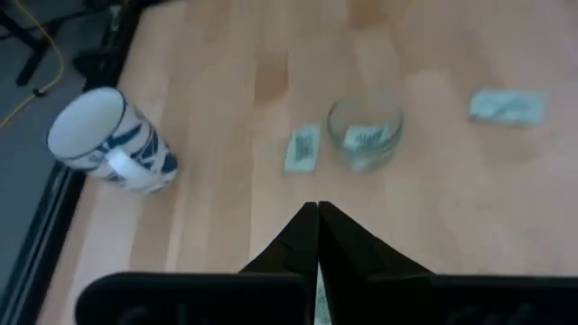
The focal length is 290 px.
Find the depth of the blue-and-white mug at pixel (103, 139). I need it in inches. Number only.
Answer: 10.3
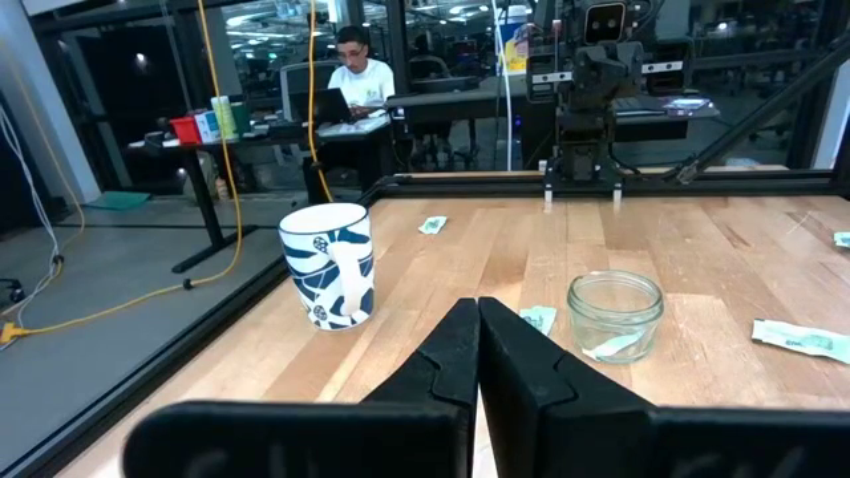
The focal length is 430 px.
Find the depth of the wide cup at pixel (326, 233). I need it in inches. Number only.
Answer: 14.7
